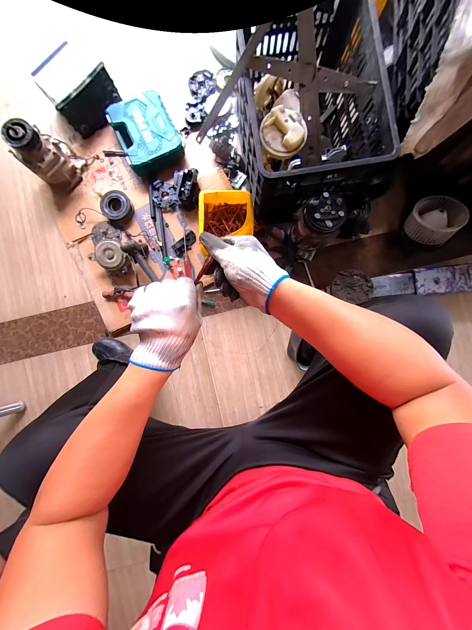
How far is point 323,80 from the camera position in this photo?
1.755 ft

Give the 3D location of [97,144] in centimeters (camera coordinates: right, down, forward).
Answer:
(-53.1, -65.2, 83.4)

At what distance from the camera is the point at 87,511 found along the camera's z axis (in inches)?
9.96

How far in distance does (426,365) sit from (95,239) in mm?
985

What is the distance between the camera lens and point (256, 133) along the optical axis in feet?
1.74

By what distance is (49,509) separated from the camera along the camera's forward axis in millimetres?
232

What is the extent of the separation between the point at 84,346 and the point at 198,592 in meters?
0.81

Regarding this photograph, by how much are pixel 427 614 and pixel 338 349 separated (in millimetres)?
194

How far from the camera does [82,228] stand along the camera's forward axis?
810 millimetres

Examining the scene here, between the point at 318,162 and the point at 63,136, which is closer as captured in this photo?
the point at 318,162

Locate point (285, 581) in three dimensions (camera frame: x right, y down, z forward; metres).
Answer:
(0.042, 0.227, 0.185)

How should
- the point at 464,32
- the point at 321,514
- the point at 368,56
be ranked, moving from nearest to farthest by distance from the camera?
the point at 321,514, the point at 464,32, the point at 368,56

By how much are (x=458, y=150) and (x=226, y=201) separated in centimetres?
63.5

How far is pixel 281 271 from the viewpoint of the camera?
284 mm

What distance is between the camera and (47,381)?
0.80m

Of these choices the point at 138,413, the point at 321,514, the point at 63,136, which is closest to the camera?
the point at 321,514

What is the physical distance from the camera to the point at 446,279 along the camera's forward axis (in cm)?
69.7

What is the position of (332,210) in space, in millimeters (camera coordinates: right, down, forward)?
(269, -292, 607)

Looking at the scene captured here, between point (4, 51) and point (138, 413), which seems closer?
point (138, 413)

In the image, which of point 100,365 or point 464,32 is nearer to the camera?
point 464,32

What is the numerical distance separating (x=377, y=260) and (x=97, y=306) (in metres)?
1.07

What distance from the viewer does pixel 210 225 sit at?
2.554ft

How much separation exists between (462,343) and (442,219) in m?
0.50
